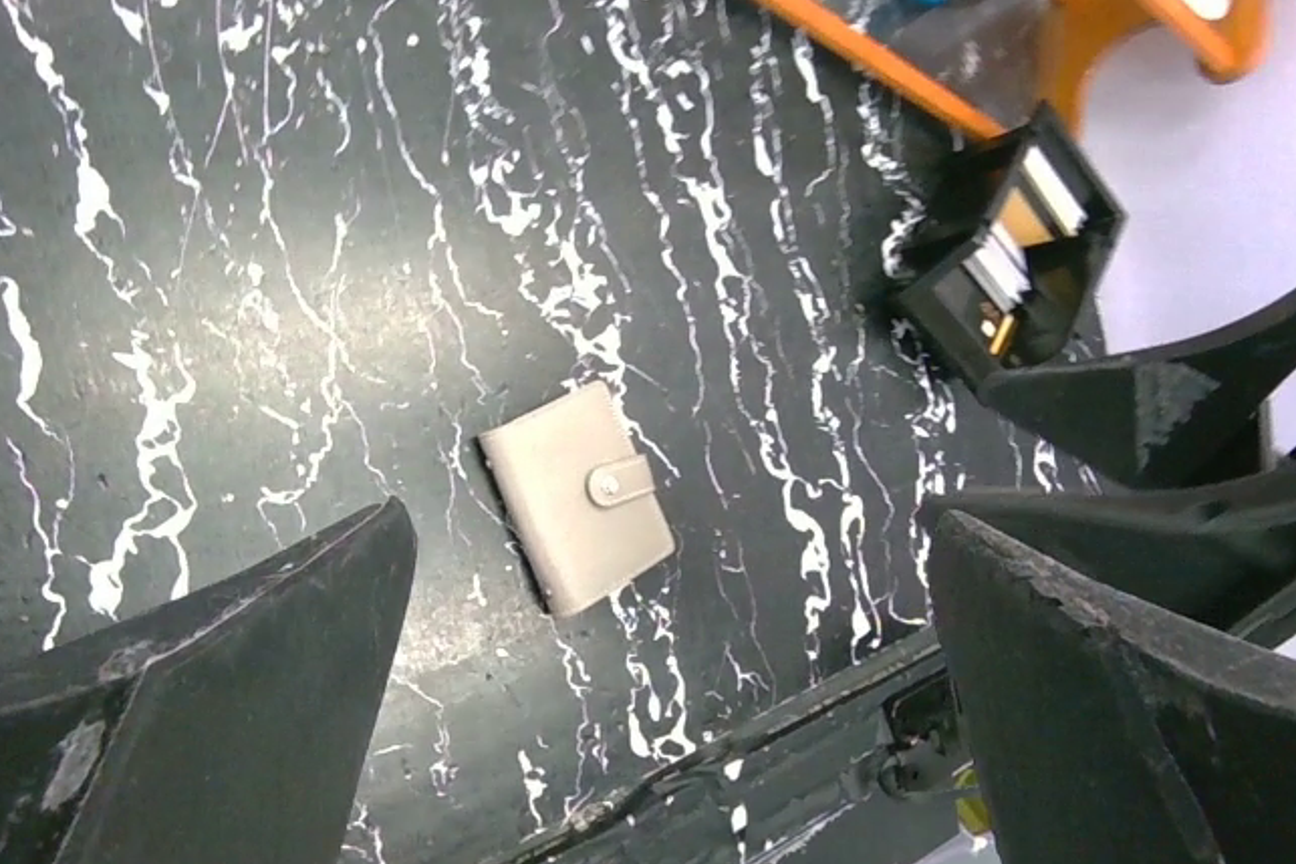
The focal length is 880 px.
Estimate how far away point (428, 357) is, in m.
0.44
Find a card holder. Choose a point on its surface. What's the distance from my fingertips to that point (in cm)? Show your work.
Where the fingertips would meet: at (663, 515), depth ~ 14.9 cm
Card holder: at (571, 472), depth ~ 45.7 cm
Ahead = object depth - fingertip depth = 45.7 - 14.9 = 30.8 cm
Right of the fingertips ~ -5.3 cm
Down from the fingertips ~ 1.4 cm
Distance = sqrt(ahead**2 + right**2 + down**2) = sqrt(30.8**2 + (-5.3)**2 + 1.4**2) = 31.3 cm
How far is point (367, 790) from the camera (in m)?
0.41
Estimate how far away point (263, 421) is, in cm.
39.3
